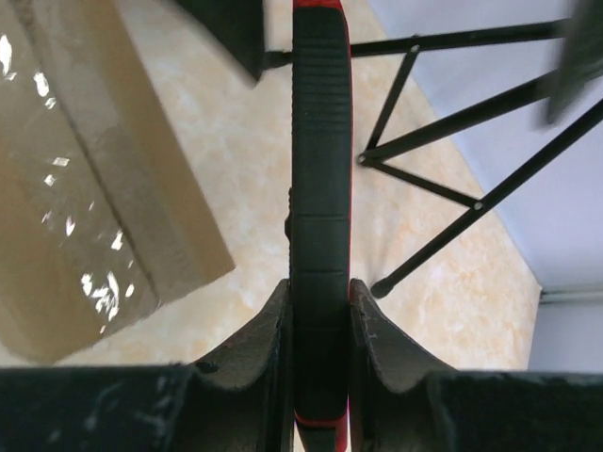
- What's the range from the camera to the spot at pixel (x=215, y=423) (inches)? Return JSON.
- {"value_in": 1.7}
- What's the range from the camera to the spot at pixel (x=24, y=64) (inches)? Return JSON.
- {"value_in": 6.9}
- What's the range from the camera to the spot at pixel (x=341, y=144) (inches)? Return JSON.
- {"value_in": 4.3}
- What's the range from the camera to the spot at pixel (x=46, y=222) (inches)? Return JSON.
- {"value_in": 6.7}
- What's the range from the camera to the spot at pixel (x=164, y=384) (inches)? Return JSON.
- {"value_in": 1.4}
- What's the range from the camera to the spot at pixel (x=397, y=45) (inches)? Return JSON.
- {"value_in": 13.6}
